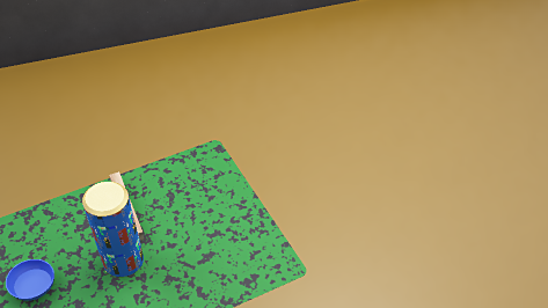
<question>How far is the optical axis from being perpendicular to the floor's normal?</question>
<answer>Around 46°</answer>
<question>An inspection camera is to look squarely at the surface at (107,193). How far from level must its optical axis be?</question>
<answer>Around 90°</answer>
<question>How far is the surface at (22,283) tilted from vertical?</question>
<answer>Around 89°</answer>
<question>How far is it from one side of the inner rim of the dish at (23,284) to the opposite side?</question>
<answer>Around 5.8cm</answer>
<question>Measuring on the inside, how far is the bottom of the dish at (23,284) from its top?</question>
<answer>Around 1.3cm</answer>
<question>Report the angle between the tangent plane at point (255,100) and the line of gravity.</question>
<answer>Around 90°</answer>
